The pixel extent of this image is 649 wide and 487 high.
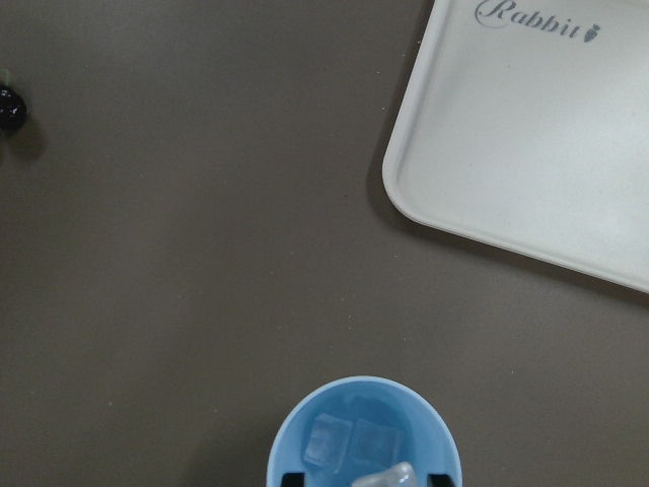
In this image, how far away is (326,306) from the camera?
28.3 centimetres

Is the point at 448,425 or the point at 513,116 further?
the point at 513,116

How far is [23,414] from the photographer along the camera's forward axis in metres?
0.27

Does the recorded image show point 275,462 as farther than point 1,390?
No

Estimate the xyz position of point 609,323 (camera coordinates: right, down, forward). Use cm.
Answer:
(16.9, 4.8, 27.9)

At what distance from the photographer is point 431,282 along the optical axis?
11.26 inches

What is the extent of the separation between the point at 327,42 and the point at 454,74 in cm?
9.2

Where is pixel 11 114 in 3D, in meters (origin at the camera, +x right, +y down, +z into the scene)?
(-0.201, -0.082, 0.299)

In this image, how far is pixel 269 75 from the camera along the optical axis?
0.32 metres

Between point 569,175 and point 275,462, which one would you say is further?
point 569,175

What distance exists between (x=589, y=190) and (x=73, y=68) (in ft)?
1.17

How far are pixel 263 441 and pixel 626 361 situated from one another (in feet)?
0.71

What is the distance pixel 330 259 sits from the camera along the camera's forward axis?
11.42 inches

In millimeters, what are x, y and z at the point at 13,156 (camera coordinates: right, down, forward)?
(-206, -56, 309)

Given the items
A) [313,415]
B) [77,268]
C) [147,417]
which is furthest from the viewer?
[77,268]

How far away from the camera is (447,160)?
305mm

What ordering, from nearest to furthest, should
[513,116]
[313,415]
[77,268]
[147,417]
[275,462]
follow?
1. [275,462]
2. [313,415]
3. [147,417]
4. [77,268]
5. [513,116]

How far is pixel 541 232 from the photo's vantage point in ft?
0.96

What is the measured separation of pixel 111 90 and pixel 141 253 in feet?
0.39

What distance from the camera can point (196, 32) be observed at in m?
0.33

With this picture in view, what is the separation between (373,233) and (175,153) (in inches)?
5.51

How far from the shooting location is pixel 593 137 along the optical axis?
308 millimetres

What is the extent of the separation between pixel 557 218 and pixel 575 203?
1.6cm
